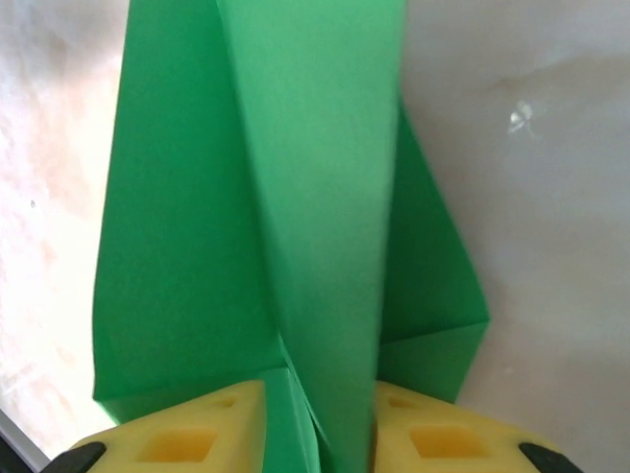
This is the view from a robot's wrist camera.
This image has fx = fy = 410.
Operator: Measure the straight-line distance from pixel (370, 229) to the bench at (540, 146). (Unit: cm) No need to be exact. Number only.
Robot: 3
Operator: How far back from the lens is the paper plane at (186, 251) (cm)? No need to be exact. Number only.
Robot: 10
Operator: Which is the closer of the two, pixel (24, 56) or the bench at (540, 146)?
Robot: bench at (540, 146)
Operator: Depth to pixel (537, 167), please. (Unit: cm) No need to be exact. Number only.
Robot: 7
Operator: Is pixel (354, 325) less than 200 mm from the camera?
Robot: Yes
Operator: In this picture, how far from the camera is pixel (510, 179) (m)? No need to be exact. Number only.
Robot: 0.07
